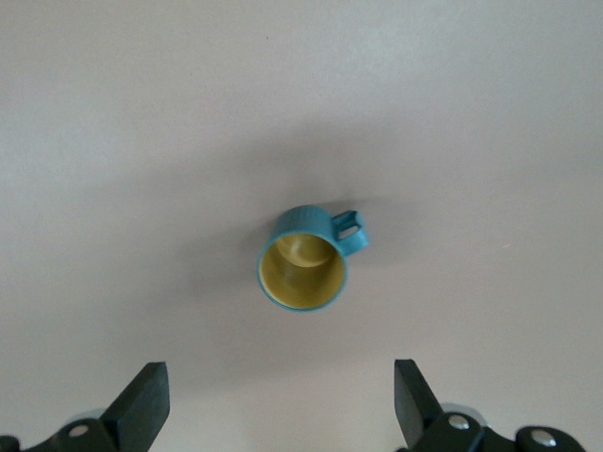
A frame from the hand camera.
I need to know: is the cup at (305,263) over 1000 mm from the camera? Answer yes or no.
no
What's the distance to pixel (64,332) from the camera position in millimeters? Roughly is fine.
507 mm
Where along the depth axis is pixel (155,159), counting from the camera in millimeters? Roughly is fine.
423 mm
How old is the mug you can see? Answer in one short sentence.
I can't tell the mug's age from the photo.
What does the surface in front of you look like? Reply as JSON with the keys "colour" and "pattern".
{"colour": "light grey", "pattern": "plain"}
How far is pixel (136,313) from where the picture was taken in millimeters? Roughly is fine.
490 mm
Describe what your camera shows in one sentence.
A blue mug with a yellow inside lies on a plain, pale surface, with two black gripper fingers visible at the bottom of the view.
